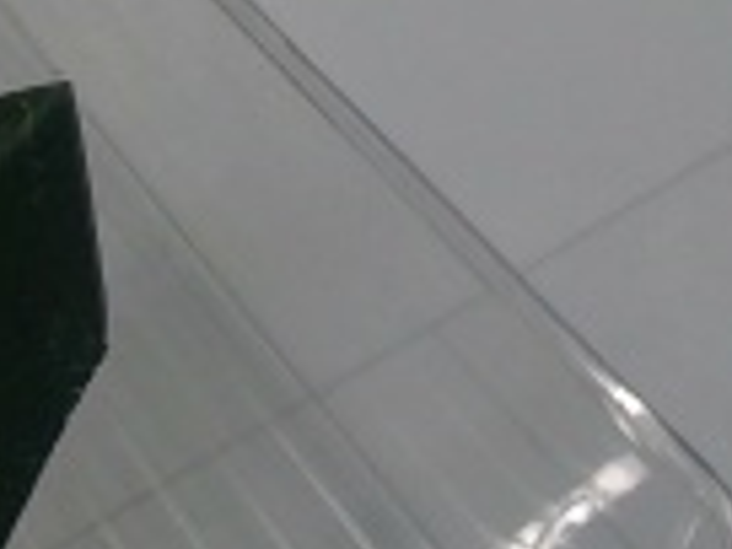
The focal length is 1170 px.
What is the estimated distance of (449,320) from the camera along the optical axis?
20.5 cm

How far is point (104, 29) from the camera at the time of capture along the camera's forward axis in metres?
0.249

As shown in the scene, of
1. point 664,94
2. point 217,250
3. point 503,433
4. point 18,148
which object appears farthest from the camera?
point 664,94

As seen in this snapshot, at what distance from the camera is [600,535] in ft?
0.592

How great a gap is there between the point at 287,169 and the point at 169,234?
0.026 m

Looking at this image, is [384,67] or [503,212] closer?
[503,212]

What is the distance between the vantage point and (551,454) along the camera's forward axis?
189 mm

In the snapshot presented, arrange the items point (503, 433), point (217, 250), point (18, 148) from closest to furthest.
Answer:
point (18, 148)
point (503, 433)
point (217, 250)

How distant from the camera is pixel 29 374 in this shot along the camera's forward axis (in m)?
0.091

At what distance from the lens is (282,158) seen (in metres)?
0.228

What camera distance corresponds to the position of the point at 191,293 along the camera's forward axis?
0.674 feet

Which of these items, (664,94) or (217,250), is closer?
(217,250)

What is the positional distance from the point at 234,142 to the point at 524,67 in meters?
0.064

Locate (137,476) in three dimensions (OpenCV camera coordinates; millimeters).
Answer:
(-34, 31, 184)

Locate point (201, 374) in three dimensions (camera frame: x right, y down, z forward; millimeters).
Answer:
(-26, 16, 196)

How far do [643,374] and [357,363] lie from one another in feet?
0.162

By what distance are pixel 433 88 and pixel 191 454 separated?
96 mm

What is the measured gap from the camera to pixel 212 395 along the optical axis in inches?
7.59

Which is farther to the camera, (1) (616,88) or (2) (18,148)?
(1) (616,88)

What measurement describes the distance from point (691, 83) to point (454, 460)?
10.8 centimetres

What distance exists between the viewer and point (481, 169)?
0.746 ft

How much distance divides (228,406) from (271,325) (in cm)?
1.8

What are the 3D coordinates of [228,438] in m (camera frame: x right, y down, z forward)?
(-0.021, 0.026, 0.188)
